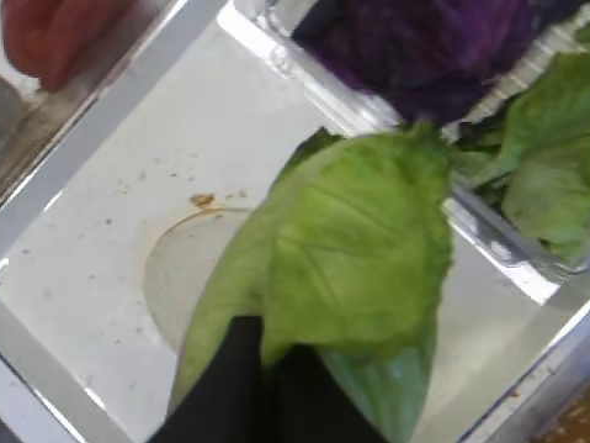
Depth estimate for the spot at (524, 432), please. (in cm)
32.1
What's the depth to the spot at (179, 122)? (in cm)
34.2
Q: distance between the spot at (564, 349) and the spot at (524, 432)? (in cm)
4.7
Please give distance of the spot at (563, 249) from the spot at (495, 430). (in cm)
10.0
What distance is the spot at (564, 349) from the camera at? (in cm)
32.1
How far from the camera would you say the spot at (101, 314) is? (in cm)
34.4
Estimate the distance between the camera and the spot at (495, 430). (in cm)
32.4
